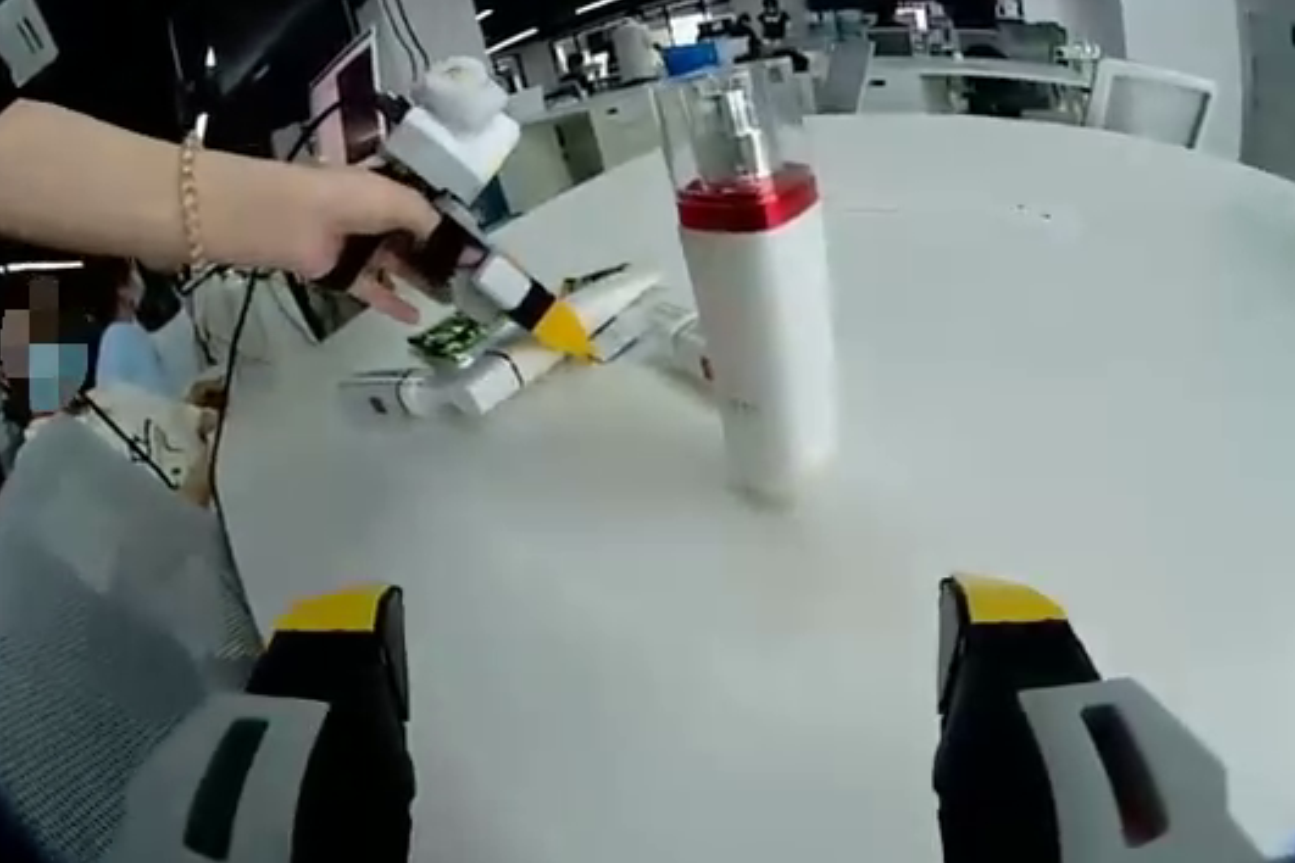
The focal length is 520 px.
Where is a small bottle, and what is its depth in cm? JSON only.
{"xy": [752, 215], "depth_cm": 14.3}
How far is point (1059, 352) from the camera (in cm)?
23.5
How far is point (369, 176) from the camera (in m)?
0.230
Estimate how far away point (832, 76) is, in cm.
190.3
